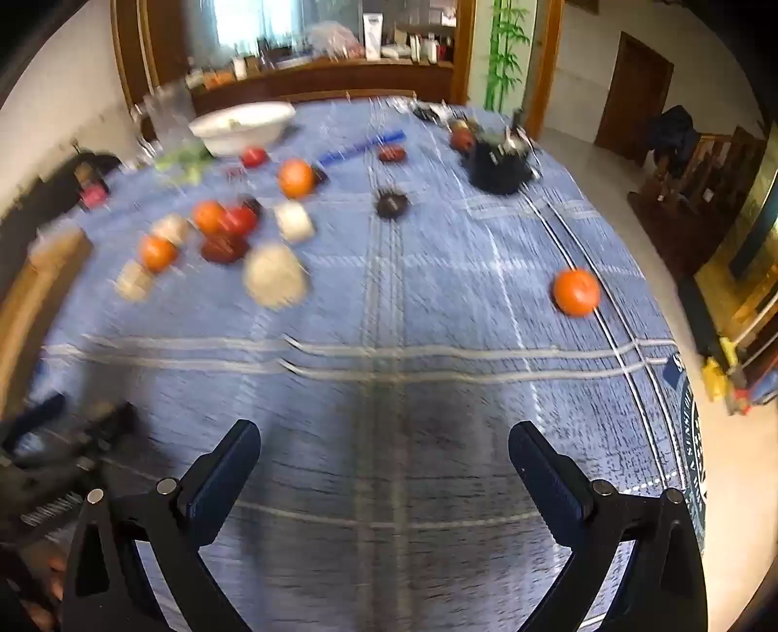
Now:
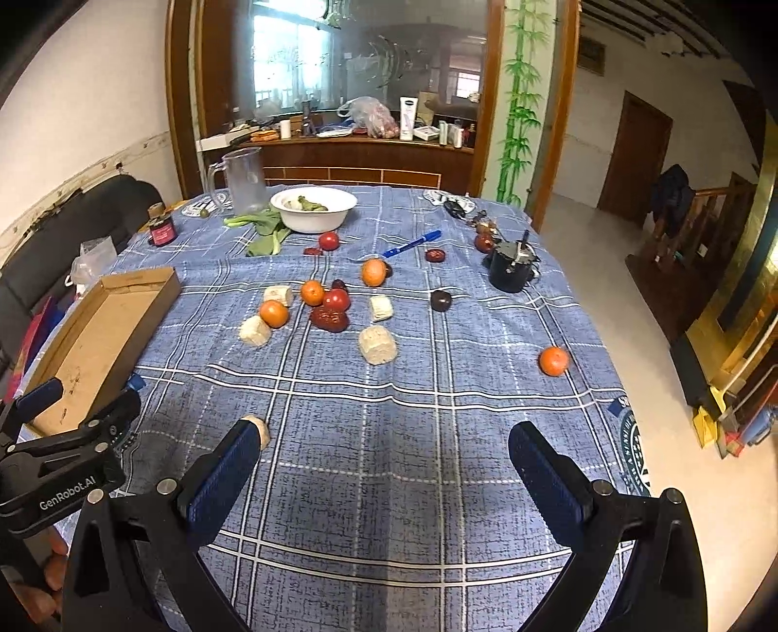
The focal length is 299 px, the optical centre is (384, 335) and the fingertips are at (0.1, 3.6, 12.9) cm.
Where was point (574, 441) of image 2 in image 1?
[617, 437]
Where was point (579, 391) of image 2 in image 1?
[618, 344]
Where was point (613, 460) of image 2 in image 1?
[673, 469]
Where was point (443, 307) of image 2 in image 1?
[394, 212]
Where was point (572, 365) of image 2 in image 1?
[604, 299]
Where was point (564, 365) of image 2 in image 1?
[593, 298]
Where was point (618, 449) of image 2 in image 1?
[680, 448]
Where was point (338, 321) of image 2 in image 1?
[232, 247]
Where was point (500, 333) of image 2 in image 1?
[486, 247]
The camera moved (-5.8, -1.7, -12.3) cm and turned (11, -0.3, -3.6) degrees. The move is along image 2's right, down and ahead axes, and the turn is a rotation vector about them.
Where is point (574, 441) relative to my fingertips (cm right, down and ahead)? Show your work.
Same point in image 1: (617, 437)
Lens distortion: large, but it mostly cancels out here
Corrected for the turn = (617, 437) rotated by (-11, 0.3, 3.6) degrees = (633, 524)
Shift in y = 524 - 441 = 83 px
Pixels from centre = 524 - 335 = 189 px
Depth = (focal length * move down - pixels from centre * move ahead) / shift = (299 * (-1.7) - 189 * (-12.3)) / 83 = (-508.3 - (-2324.7)) / 83 = 1816.4 / 83 = 21.9 cm
Right of the camera ~ 17.4 cm
Down from the camera ~ 9.7 cm
From the fingertips = (right, down, depth) - fingertips = (17.4, 9.7, 21.9) - (0.1, 3.6, 12.9) = (17.3, 6.1, 9.0) cm
Between the fingers? no
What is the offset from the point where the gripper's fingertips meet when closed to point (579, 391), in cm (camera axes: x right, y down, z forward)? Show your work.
Same point in image 1: (618, 344)
Lens distortion: large, but it mostly cancels out here
Corrected for the turn = (618, 344) rotated by (-11, 0.3, 3.6) degrees = (625, 418)
Shift in x = 625 - 579 = 46 px
Pixels from centre = 625 - 384 = 241 px
Depth = (focal length * move right - pixels from centre * move ahead) / shift = (299 * (-5.8) - 241 * (-12.3)) / 46 = (-1734.2 - (-2964.3)) / 46 = 1230.1 / 46 = 26.7 cm
Right of the camera ~ 20.9 cm
Down from the camera ~ 6.1 cm
From the fingertips = (right, down, depth) - fingertips = (20.9, 6.1, 26.7) - (0.1, 3.6, 12.9) = (20.8, 2.5, 13.8) cm
Between the fingers? no
